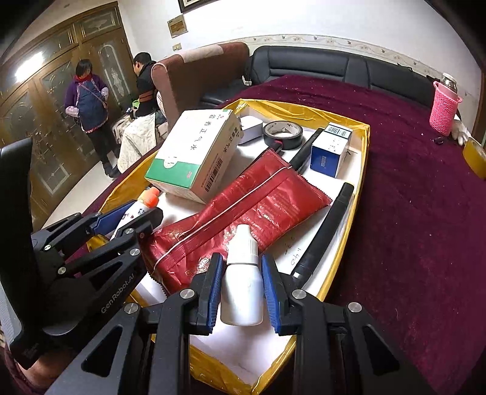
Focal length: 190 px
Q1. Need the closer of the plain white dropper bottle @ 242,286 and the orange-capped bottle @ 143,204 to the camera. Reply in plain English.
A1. Closer: the plain white dropper bottle

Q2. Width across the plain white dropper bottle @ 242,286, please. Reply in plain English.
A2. The plain white dropper bottle @ 242,286: about 0.022m.

